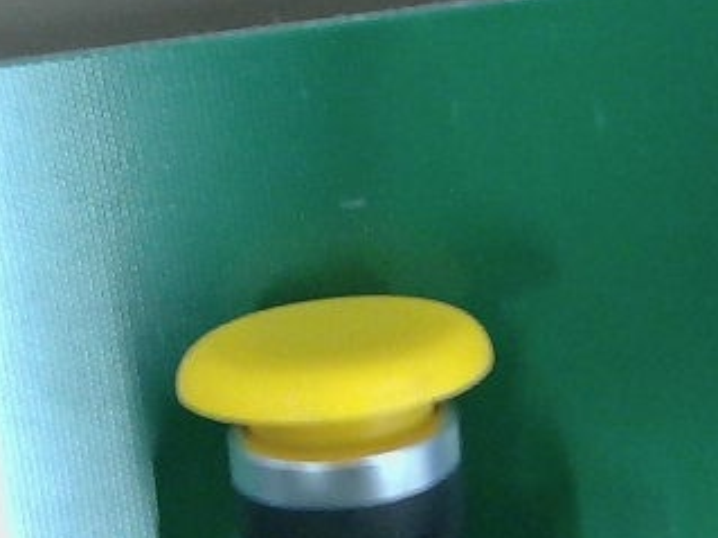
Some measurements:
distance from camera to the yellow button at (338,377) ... 12.8 cm
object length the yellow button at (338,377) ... 4.1 cm
